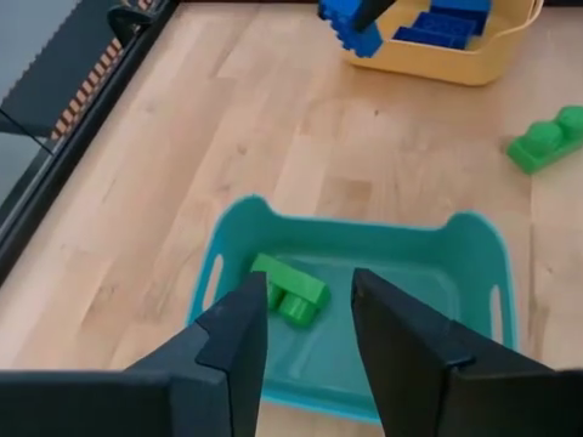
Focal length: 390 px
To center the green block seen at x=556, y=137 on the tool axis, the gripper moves 23.1 cm to the right and 1.0 cm up.
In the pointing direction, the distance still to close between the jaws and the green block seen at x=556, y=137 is 24.5 cm.
